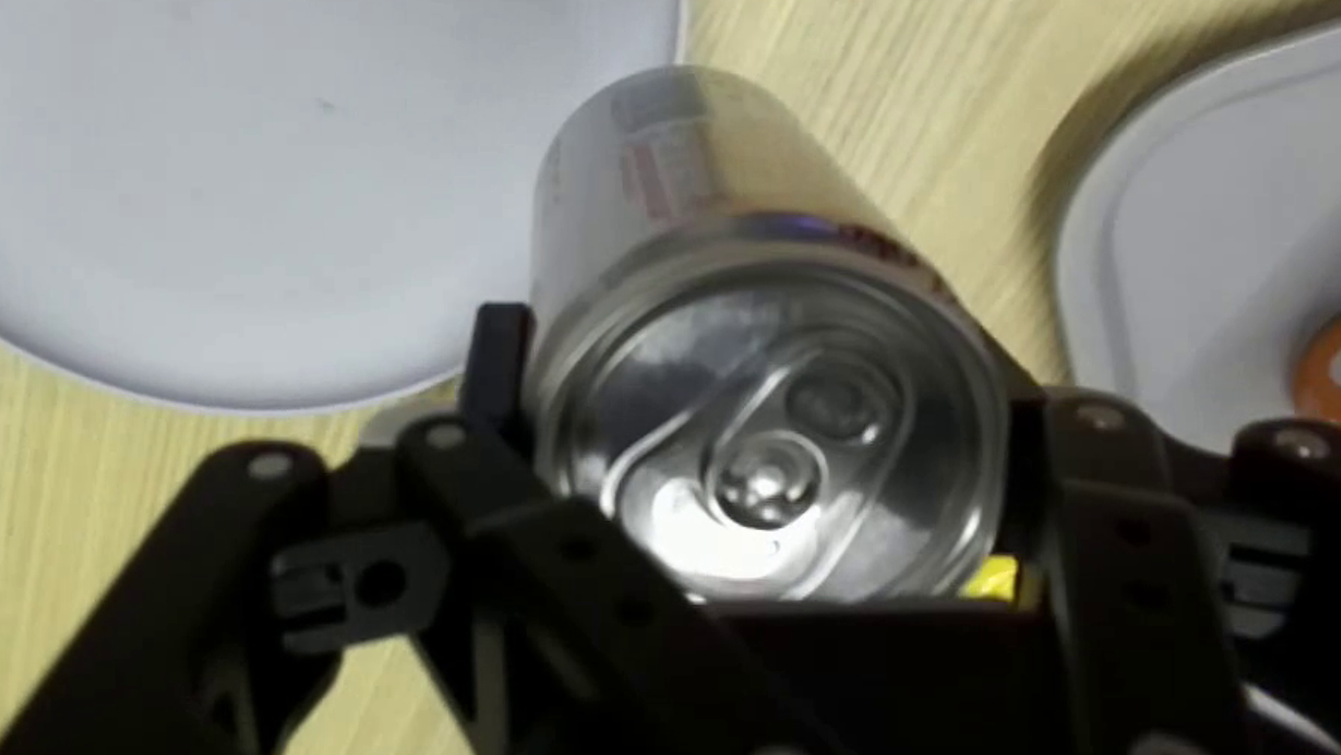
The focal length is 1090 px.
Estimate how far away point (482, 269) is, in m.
0.337
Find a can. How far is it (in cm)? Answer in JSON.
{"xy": [765, 391], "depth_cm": 13.3}
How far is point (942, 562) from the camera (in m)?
0.135
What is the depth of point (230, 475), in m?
0.114
